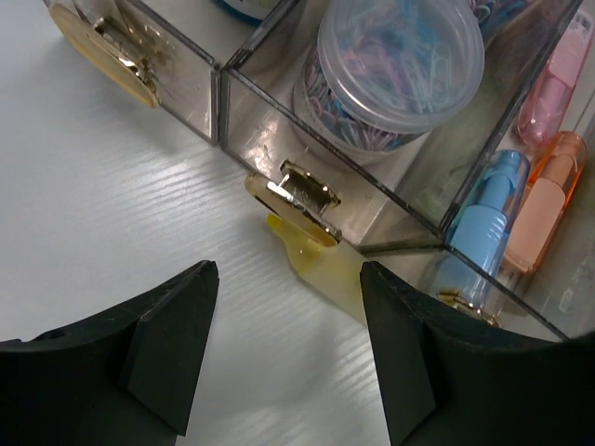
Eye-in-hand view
Query: Does the highlighter near [556, 176] measure wider than 3 centimeters across?
Result: Nope
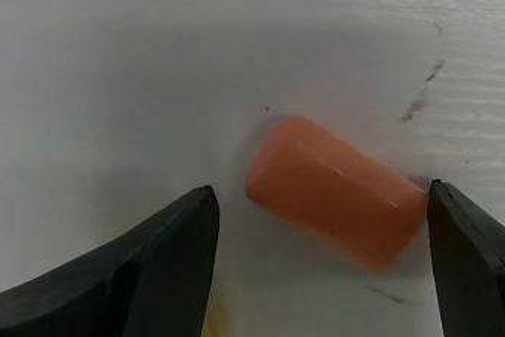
Query: Does the orange eraser measure wider than 4 centimeters across?
Result: Nope
